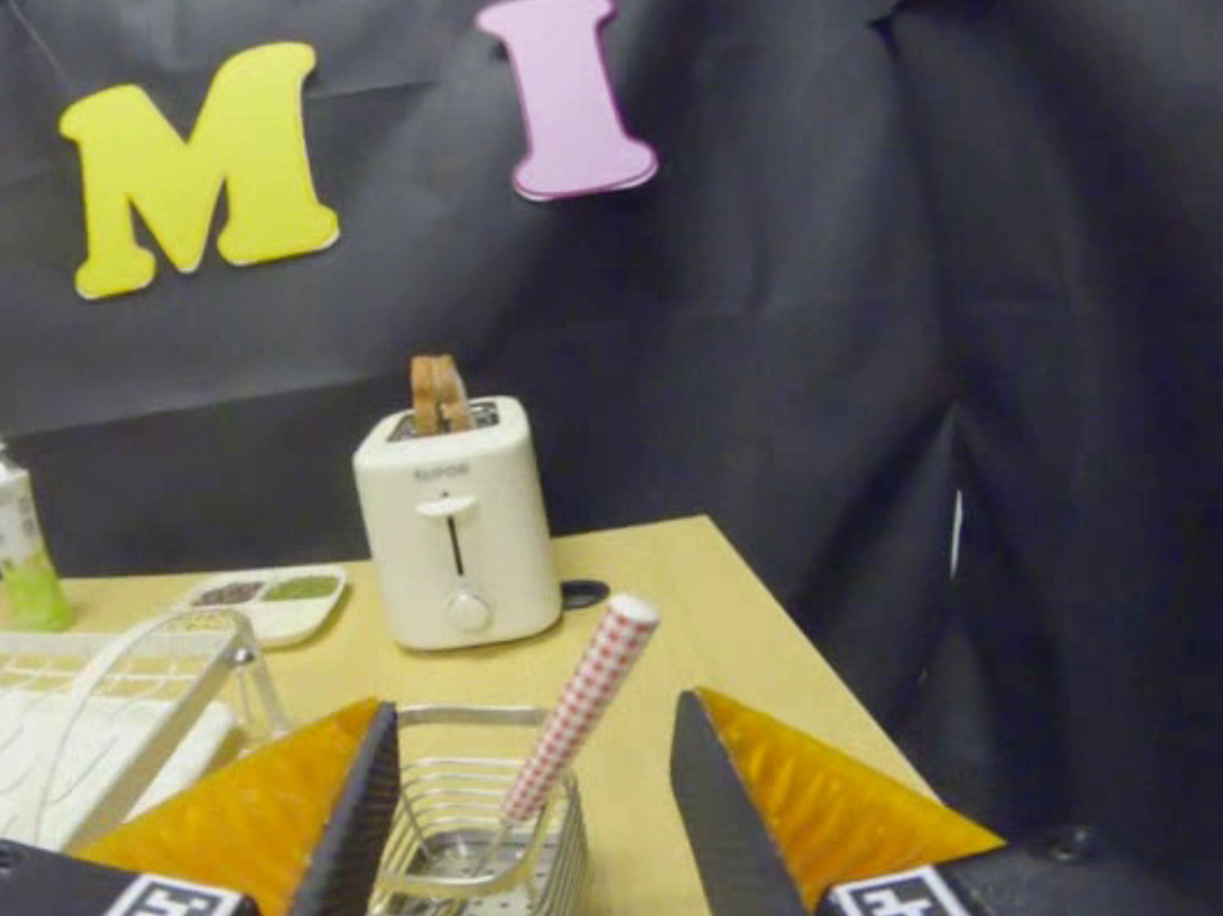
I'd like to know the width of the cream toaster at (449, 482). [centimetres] That'd be about 12.0 cm.
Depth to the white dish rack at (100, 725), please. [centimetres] Somewhere near 36.8 cm.
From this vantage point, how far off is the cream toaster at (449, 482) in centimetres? 47.3 cm from the camera.
